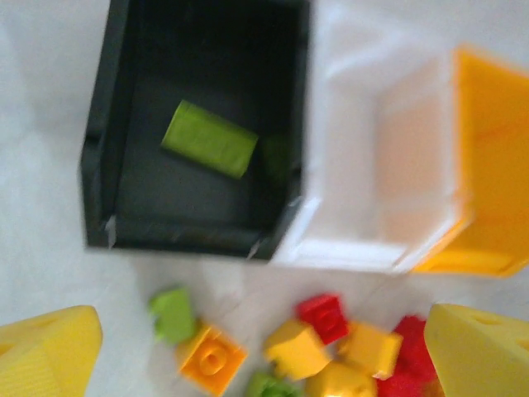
When adding a border on one side to centre the green lego at [175, 326], which side gets the border, right or left?
Answer:
Left
Would a person facing the camera see the yellow lego at [296, 349] to the right of the green lego at [175, 326]?
Answer:
No
